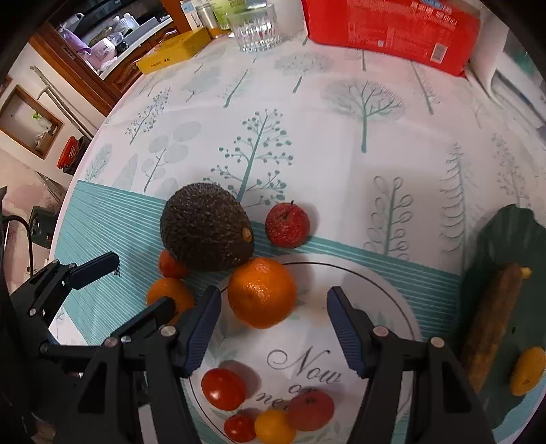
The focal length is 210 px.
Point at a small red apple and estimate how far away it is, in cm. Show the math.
Pixel: (287, 225)
Opposite edges: (284, 202), (290, 248)
Size in the image = √((290 − 284)² + (248 − 202)²) = 46 px
True size ≈ 3.2 cm
Depth = focal length × true size ÷ size in the image = 210 × 3.2 ÷ 46 = 14.6 cm
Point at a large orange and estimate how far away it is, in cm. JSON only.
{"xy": [260, 291], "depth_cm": 11.7}
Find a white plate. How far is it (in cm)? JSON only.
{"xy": [375, 307], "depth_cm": 13.4}
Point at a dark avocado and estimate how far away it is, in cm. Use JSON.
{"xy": [206, 226], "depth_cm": 11.7}
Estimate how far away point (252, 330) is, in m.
0.148
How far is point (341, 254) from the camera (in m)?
0.149
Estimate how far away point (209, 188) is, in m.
0.128
